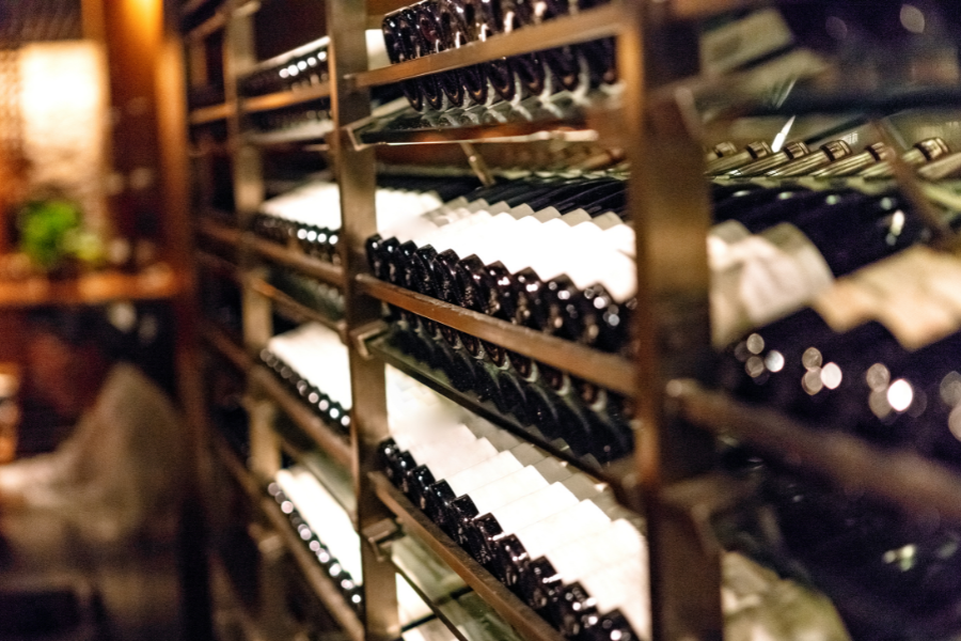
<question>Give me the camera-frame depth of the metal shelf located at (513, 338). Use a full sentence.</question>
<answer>From the viewpoint of this photo, the metal shelf located at (513, 338) is 337.3cm away.</answer>
